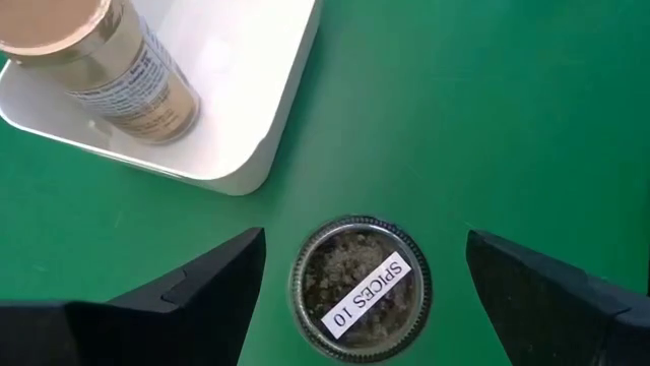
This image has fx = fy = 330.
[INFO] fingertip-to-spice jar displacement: 0 cm to the right; 3 cm down; 1 cm forward.
